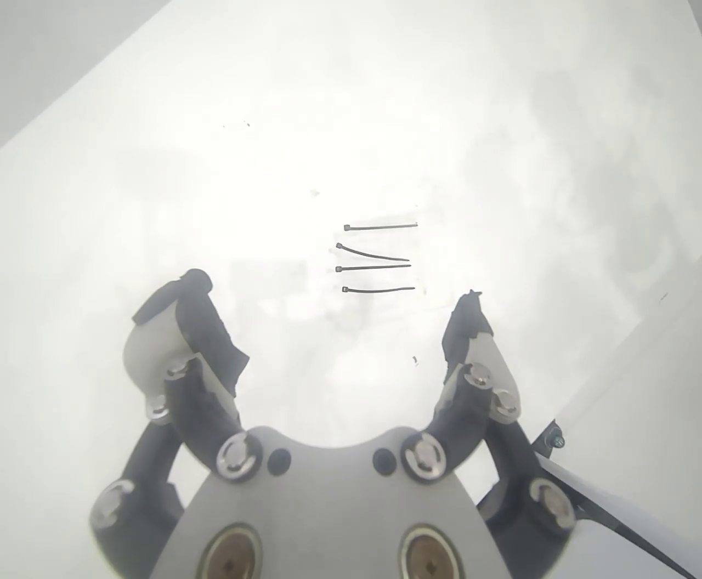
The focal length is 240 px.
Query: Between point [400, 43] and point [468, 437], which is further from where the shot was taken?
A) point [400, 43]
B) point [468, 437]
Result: A
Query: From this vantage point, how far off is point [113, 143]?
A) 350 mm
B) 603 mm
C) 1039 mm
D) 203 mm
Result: D
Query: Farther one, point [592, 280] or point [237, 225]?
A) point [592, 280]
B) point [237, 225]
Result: A
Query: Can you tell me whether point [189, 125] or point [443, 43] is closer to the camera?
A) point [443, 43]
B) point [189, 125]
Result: B
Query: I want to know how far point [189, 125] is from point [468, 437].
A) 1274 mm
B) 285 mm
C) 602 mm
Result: B
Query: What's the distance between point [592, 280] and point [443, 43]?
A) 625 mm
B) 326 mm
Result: B
